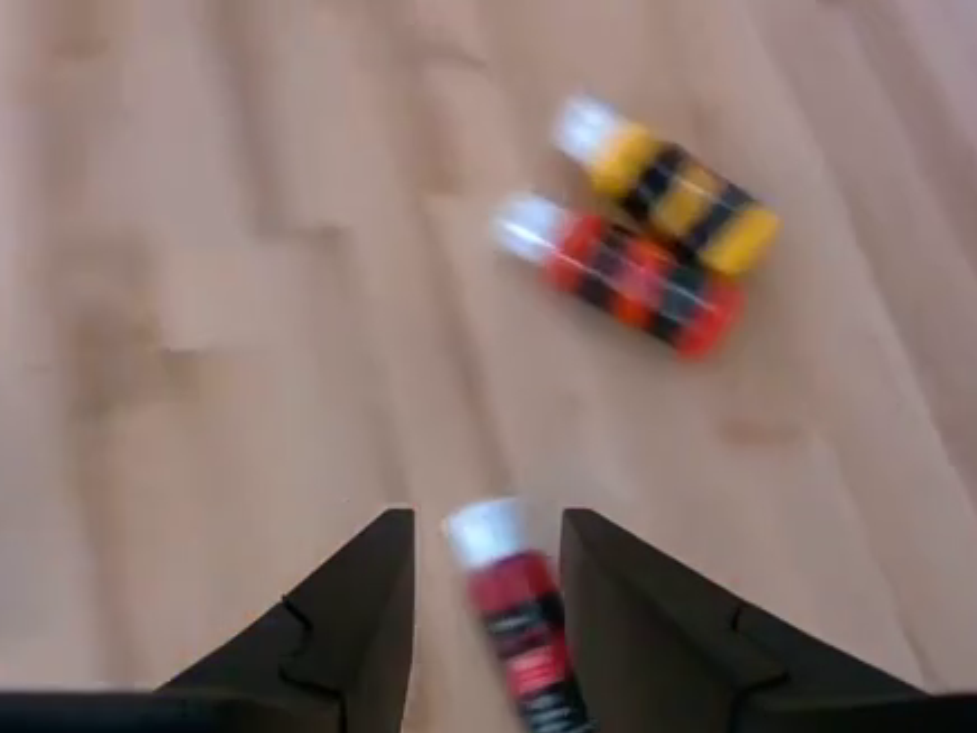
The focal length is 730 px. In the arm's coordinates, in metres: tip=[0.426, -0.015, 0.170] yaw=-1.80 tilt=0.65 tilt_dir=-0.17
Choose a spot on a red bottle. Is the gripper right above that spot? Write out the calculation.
Red bottle: at (507, 570)
Going straight down, the gripper lands at: (479, 593)
Gap right in the picture ≈ 0.010 m
Gap up in the picture ≈ 0.007 m
Picture right, in the arm's axes = (cos(yaw), sin(yaw)) = (cos(-1.80), sin(-1.80)) = (-0.227, -0.974)
Picture up, in the arm's axes = (-sin(yaw), cos(yaw)) = (0.974, -0.227)
Move = gap right × picture right + gap up × picture up = 0.010 × (-0.227, -0.974) + 0.007 × (0.974, -0.227) = (0.005, -0.011) m
New position = tip + move = (0.426, -0.015) + (0.005, -0.011) = (0.431, -0.026) m
Distance to move = √(0.005² + (-0.011)²) = 0.012 m
Lined up (within 0.02 m)? 0.012 < 0.02, so yes
